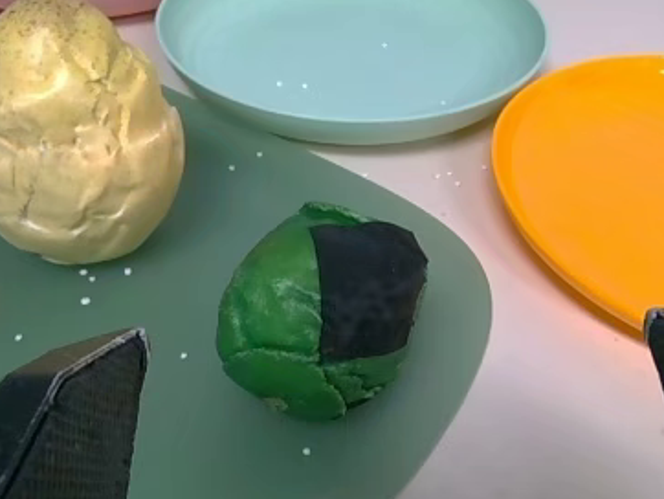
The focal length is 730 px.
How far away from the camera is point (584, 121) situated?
0.333m

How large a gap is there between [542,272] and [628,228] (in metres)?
0.044

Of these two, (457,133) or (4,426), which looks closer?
(4,426)

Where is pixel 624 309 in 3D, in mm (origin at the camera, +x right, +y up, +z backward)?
(96, -20, -237)

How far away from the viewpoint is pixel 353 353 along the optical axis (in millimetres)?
190

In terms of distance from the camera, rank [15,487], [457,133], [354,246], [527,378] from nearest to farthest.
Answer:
[15,487] < [354,246] < [527,378] < [457,133]

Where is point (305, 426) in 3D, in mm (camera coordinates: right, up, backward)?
(-8, -51, -207)

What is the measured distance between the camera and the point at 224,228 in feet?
0.899

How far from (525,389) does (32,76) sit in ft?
0.574

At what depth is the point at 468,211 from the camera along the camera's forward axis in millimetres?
288

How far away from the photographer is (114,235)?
0.236 m

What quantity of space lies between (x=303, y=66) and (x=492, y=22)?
0.101 metres

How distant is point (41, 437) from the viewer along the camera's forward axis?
67 mm

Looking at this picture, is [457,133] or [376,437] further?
[457,133]

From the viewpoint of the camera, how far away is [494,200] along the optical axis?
0.293 m

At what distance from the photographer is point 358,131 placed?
12.09 inches

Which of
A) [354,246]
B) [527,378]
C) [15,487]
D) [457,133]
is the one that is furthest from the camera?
[457,133]

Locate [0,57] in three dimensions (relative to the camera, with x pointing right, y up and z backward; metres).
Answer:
(-0.096, 0.056, -0.213)

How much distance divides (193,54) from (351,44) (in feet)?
0.266

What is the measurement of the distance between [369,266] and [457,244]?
0.294ft

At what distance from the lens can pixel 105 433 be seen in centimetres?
8.2

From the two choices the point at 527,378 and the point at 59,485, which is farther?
the point at 527,378

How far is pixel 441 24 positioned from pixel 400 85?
0.207 feet
